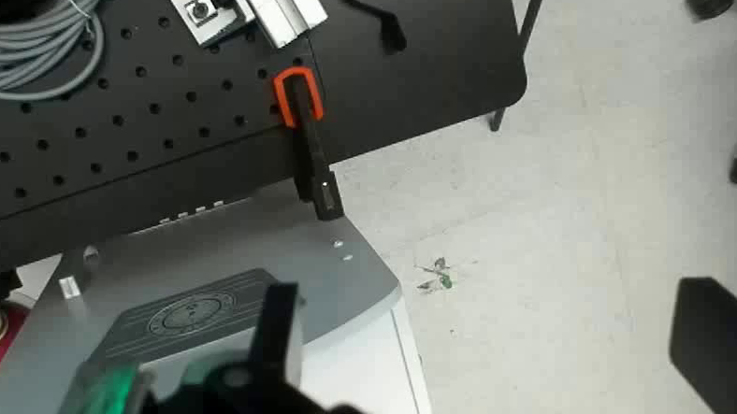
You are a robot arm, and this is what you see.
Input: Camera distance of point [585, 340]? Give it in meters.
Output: 1.476 m, roughly.
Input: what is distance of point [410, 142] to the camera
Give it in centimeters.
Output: Around 128.7 cm.
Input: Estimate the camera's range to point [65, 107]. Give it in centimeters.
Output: Depth: 45.1 cm.
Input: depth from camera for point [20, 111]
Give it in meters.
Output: The depth is 0.446 m.
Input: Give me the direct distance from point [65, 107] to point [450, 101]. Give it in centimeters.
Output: About 26.4 cm, straight-line.
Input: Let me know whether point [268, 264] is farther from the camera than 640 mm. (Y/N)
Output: N
